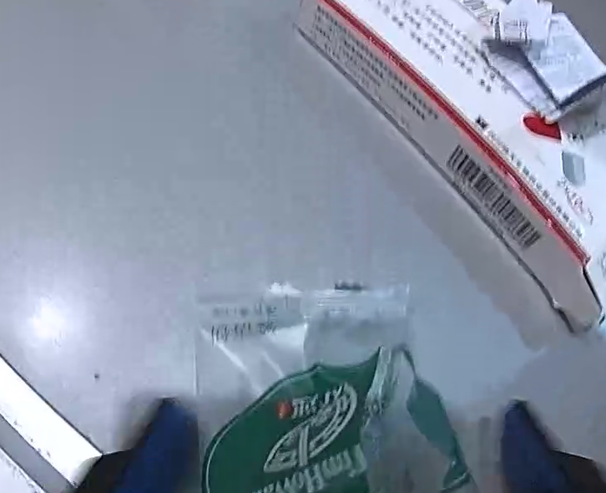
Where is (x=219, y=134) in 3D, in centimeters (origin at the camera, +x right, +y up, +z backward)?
(-2.6, 3.5, -15.5)

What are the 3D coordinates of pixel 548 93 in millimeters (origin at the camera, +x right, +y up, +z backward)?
(80, 52, -151)

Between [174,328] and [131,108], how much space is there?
2.94 inches

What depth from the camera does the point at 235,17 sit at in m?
0.178

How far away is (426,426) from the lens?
0.122 metres

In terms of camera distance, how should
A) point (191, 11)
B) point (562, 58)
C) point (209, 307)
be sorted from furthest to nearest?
point (191, 11) > point (562, 58) > point (209, 307)

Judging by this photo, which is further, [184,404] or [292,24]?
[292,24]

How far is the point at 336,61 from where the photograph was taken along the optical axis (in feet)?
0.555

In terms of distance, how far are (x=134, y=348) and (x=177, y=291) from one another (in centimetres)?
1.9

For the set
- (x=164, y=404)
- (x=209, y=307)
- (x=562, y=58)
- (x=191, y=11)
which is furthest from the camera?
(x=191, y=11)

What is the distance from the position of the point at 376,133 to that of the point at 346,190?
0.98 inches

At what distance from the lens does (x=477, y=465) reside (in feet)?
0.398

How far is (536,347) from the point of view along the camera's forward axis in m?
0.137

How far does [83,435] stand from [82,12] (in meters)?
0.153

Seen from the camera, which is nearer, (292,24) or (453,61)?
(453,61)

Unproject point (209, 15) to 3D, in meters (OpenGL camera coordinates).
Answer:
(-0.036, 0.087, -0.177)

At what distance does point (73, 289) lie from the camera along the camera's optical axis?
0.129m

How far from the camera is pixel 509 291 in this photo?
0.472 ft

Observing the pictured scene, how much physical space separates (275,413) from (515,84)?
4.84 inches

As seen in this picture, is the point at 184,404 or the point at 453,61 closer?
the point at 184,404

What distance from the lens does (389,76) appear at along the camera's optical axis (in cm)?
15.3

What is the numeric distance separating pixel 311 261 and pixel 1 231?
93 millimetres

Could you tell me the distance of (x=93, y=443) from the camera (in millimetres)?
114
